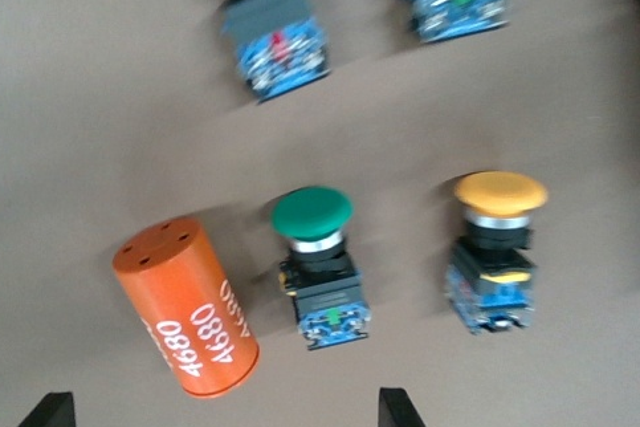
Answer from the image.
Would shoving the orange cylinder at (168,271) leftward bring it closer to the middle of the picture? no
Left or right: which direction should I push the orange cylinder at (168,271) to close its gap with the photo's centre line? right
